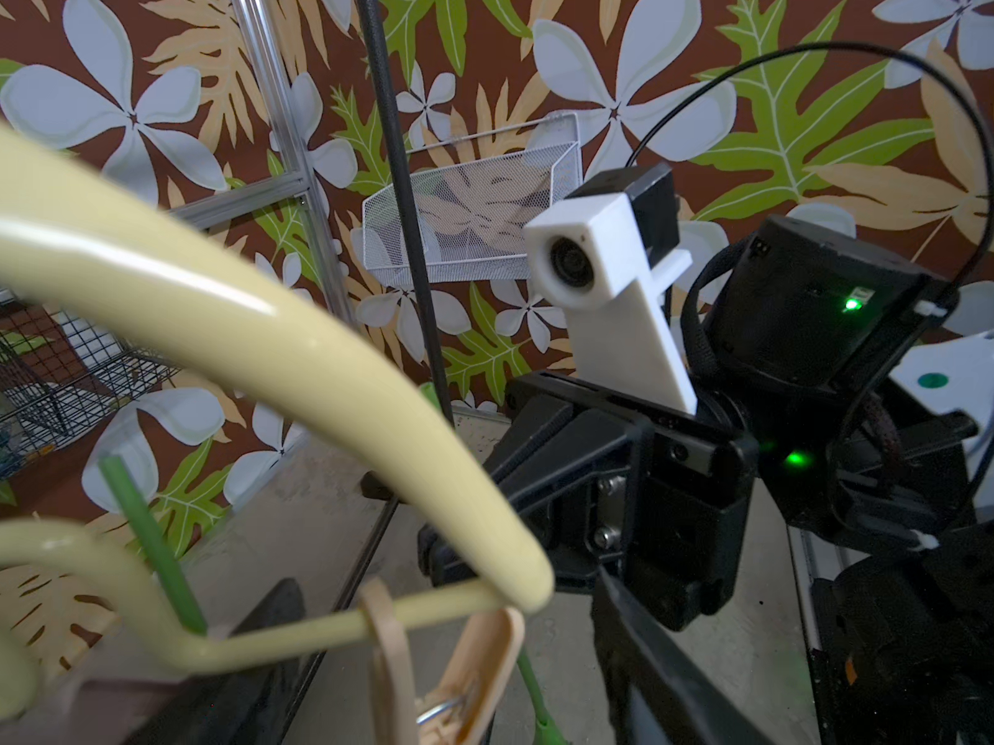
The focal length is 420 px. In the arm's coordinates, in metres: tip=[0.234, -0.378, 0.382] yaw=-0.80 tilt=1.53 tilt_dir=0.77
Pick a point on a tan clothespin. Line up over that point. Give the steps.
Tan clothespin: pixel (450, 717)
Going straight down, the gripper lands at: (458, 628)
Gap right in the picture ≈ -0.005 m
Gap up in the picture ≈ -0.009 m
Picture right, in the arm's axes = (cos(yaw), sin(yaw)) = (cos(-0.80), sin(-0.80)) = (0.697, -0.717)
Picture up, in the arm's axes = (-sin(yaw), cos(yaw)) = (0.717, 0.697)
Move = gap right · picture right + gap up · picture up = -0.005 · (0.697, -0.717) + (-0.009) · (0.717, 0.697) = (-0.010, -0.003) m
Goal = tip + move = (0.234, -0.378) + (-0.010, -0.003) = (0.224, -0.381) m
Distance to move = √((-0.010)² + (-0.003)²) = 0.010 m
Lined up before the move (within 0.02 m)? 0.010 < 0.02, so yes
